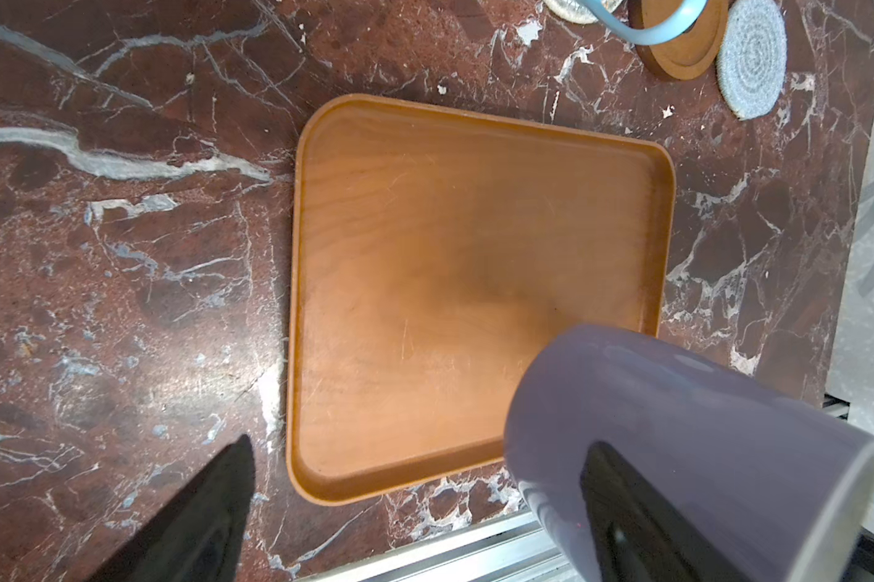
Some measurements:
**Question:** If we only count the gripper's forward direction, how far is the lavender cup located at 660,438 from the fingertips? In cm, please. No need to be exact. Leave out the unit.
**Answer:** 3

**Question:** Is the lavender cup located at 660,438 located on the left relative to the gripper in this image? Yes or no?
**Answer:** no

